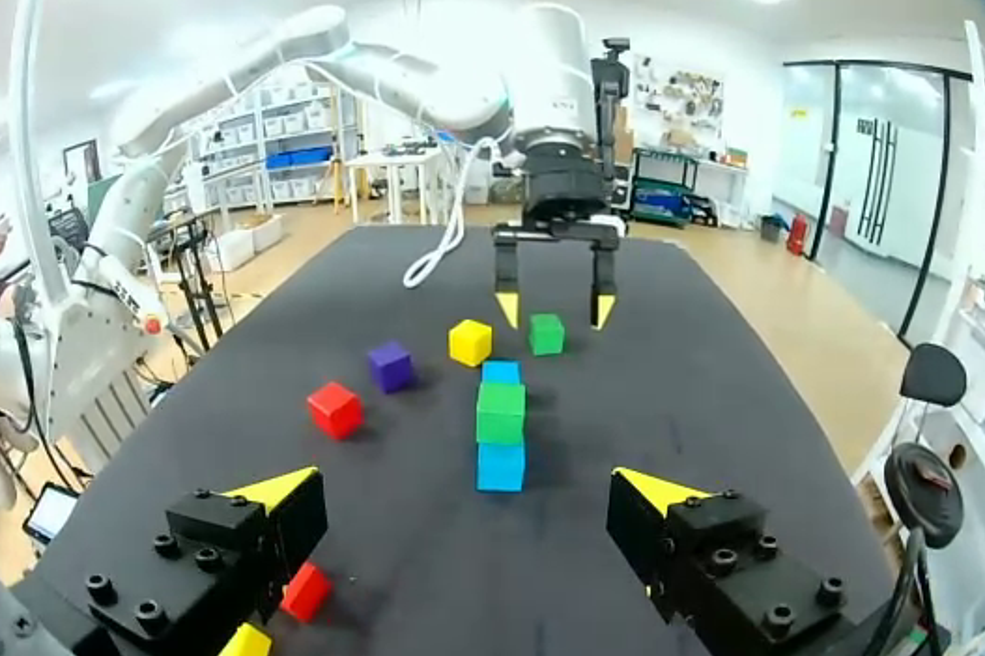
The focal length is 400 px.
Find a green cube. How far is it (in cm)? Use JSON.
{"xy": [499, 400], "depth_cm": 25.0}
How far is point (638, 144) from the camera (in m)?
3.76
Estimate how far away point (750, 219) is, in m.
3.92
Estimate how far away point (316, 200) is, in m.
4.30
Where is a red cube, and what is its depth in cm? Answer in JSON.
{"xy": [333, 406], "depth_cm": 28.3}
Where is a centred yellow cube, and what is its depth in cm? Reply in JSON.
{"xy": [471, 339], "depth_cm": 36.8}
